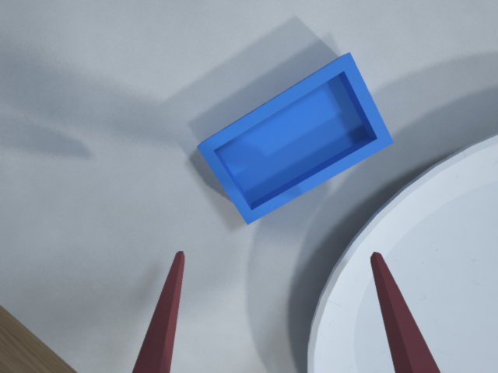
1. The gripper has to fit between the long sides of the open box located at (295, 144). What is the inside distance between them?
3.3 centimetres
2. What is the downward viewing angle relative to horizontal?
75 degrees
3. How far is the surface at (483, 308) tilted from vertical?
90 degrees
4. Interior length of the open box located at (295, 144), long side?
6.5 centimetres
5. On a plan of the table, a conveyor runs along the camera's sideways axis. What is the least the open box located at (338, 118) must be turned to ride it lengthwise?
31 degrees
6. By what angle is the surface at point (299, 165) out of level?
0 degrees
